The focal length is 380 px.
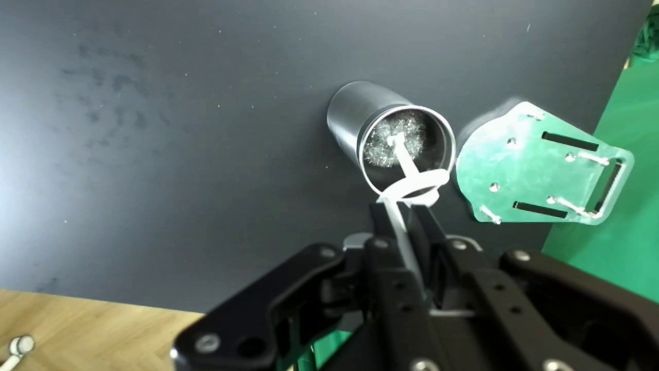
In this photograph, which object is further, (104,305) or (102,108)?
(104,305)

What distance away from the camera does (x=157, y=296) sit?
1.983 ft

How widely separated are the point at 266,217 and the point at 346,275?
472 mm

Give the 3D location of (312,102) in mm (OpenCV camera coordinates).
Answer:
(-27, -118, 529)

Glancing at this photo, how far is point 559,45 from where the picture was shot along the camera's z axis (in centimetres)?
53.8

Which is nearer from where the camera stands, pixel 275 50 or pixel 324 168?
pixel 275 50

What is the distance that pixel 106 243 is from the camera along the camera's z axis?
0.566 meters

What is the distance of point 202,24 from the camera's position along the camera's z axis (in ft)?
1.584

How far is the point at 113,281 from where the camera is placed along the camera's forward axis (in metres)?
0.588

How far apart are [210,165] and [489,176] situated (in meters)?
0.415

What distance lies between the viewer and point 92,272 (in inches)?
22.83

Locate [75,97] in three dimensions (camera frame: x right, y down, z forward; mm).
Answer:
(-335, -118, 496)

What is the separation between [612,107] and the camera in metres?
0.663

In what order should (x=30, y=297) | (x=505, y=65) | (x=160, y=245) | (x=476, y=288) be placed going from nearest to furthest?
(x=476, y=288) < (x=505, y=65) < (x=160, y=245) < (x=30, y=297)

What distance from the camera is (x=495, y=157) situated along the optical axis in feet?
1.846

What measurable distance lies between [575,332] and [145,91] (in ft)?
1.752

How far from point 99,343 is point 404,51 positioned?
5.346 feet

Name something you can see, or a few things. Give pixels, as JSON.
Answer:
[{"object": "flask", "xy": [355, 110]}, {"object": "clear bristles", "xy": [383, 145]}]
